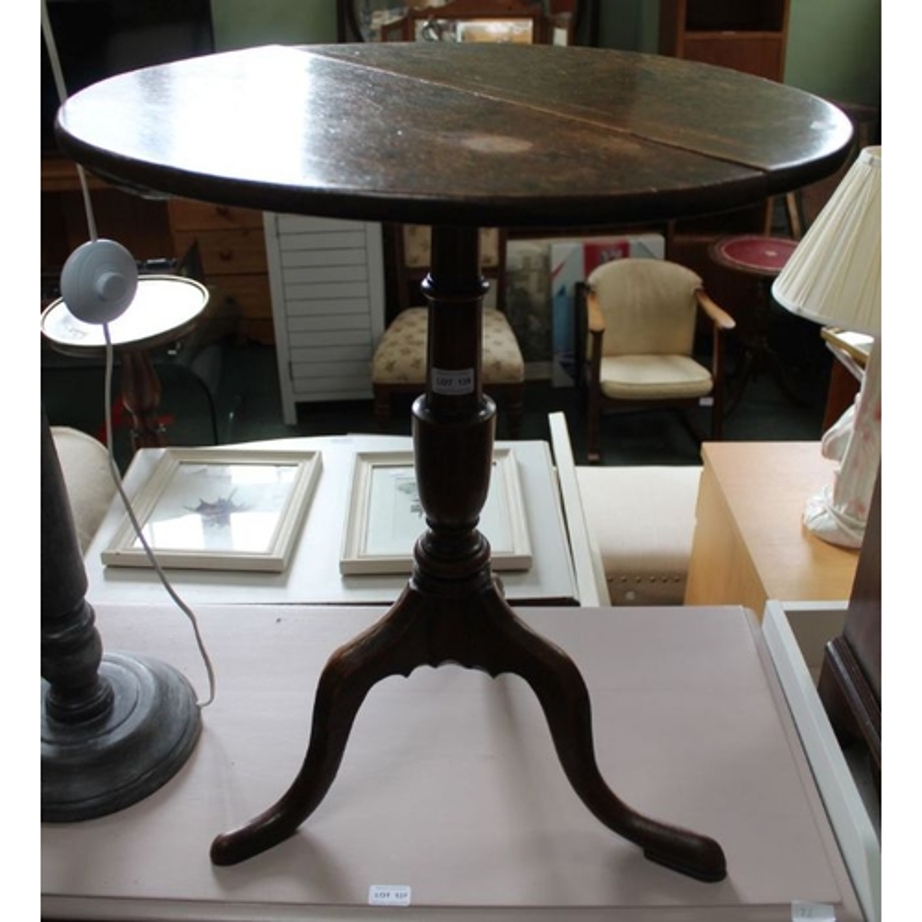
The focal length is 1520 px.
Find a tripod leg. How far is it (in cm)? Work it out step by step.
Location: (581, 749)
Opposite edges: (489, 605), (699, 878)
Size in pixels = √((699 − 489)² + (878 − 605)²) = 344 px
True size ≈ 33.6 cm
Distance from the camera = focal length × true size ÷ size in pixels = 1520 × 33.6 ÷ 344 = 148.5 cm
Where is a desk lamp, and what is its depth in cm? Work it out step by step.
Location: (856, 308)
Opposite edges: (845, 544), (863, 150)
Size in pixels = √((863 − 845)² + (544 − 150)²) = 394 px
True size ≈ 48.9 cm
Distance from the camera = focal length × true size ÷ size in pixels = 1520 × 48.9 ÷ 394 = 188.6 cm
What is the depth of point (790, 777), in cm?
154.0
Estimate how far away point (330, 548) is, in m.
2.060
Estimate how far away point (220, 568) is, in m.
2.009
